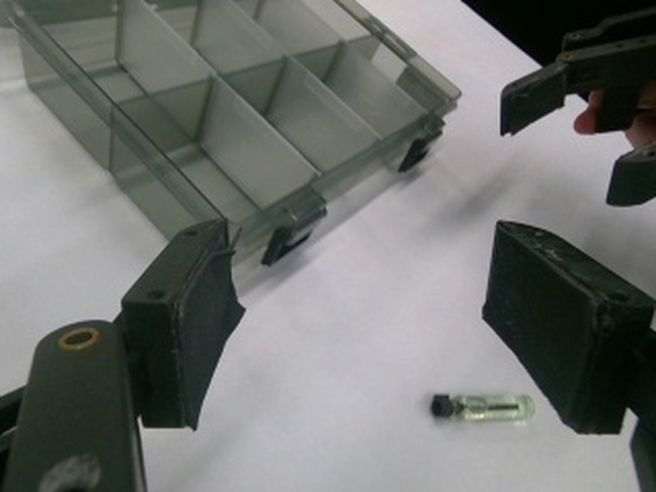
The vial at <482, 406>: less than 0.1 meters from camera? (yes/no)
No.
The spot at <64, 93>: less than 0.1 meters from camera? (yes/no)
No.
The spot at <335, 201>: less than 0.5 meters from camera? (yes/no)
Yes.
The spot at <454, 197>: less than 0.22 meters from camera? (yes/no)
No.
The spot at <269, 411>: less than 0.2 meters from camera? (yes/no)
Yes.
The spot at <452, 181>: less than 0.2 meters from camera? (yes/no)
No.
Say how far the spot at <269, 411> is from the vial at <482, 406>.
0.094 meters.
